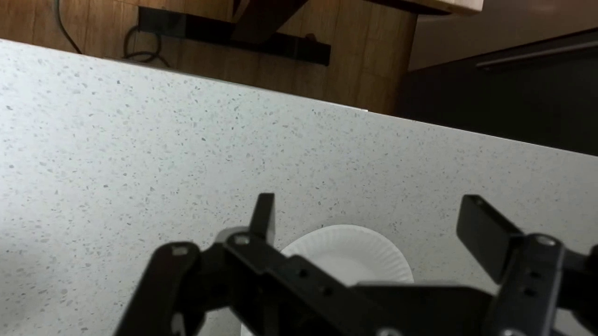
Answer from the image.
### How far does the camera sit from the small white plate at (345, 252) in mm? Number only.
410

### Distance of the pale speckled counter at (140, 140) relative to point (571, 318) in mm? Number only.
691

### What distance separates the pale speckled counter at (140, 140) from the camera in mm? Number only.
328

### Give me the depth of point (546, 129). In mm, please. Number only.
769

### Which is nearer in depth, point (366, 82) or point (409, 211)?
point (409, 211)

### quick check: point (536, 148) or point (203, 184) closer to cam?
point (203, 184)

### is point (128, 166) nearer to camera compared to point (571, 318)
yep

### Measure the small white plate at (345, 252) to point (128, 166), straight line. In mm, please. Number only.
254

